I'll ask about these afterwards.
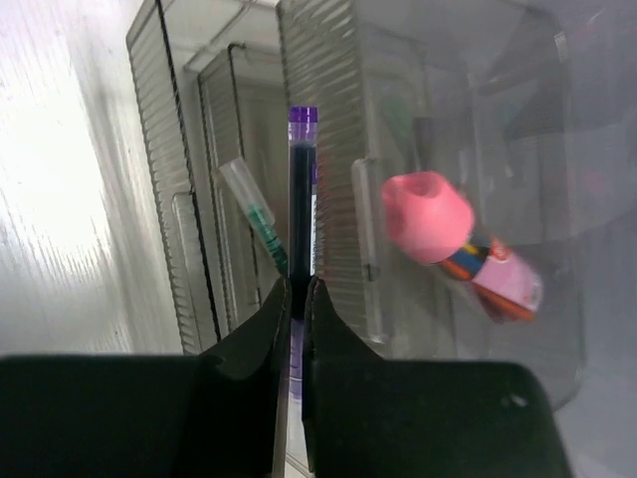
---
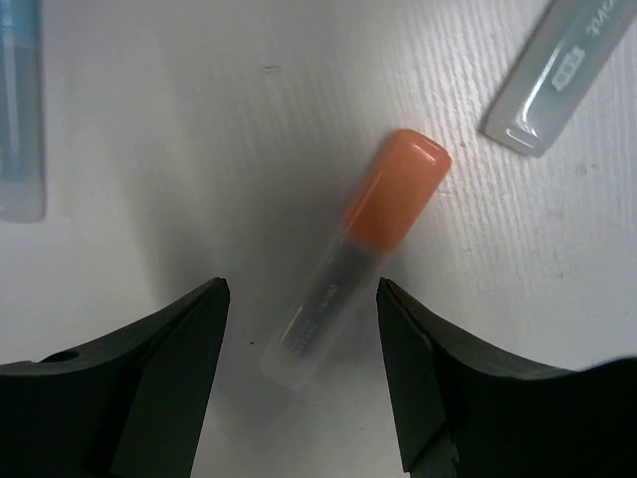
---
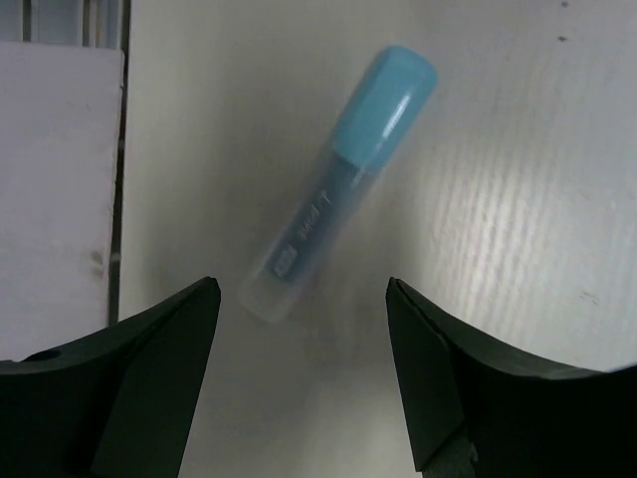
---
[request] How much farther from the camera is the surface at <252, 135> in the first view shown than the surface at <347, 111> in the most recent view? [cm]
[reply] 14.4 cm
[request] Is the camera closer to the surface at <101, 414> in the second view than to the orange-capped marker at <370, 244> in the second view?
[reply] Yes
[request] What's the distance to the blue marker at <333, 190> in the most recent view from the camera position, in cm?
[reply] Approx. 15.2 cm
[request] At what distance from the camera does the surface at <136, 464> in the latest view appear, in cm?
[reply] Approx. 8.5 cm
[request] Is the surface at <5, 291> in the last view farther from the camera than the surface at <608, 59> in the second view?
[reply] Yes
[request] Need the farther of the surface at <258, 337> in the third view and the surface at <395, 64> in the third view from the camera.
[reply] The surface at <258, 337> in the third view
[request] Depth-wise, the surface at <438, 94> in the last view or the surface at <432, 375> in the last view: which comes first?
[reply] The surface at <432, 375> in the last view
